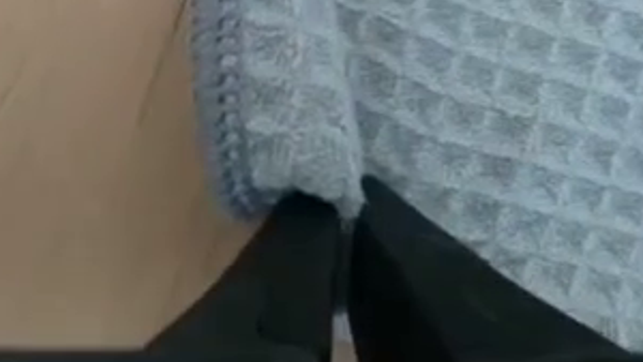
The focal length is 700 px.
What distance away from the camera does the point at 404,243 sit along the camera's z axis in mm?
83

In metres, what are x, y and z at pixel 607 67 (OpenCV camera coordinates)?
(0.044, -0.018, 0.108)

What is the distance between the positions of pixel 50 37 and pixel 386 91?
4.9 cm

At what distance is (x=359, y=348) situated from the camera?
0.306ft

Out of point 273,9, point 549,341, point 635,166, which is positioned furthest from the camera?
point 635,166

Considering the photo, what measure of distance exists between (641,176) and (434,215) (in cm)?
3.4

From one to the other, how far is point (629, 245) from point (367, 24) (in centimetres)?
5.4

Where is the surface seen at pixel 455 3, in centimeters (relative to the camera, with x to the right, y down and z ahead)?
(2.0, -2.6, 10.1)

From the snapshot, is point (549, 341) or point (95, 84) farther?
point (95, 84)

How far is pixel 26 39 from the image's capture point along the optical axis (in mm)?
95

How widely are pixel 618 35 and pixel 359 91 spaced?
0.138 ft

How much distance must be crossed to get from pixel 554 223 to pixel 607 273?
0.040 feet

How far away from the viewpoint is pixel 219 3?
91mm

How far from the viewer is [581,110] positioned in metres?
0.108

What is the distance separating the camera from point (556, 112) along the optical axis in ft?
0.352

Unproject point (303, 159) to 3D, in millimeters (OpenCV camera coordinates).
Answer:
(-3, -3, 93)

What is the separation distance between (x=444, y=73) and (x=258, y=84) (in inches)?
1.14

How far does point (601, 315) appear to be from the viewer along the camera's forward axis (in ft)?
0.373

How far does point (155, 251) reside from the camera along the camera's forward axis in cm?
10.1

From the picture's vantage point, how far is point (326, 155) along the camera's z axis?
9.4 centimetres

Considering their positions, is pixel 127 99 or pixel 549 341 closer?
pixel 549 341

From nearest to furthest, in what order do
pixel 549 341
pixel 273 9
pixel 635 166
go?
pixel 549 341, pixel 273 9, pixel 635 166
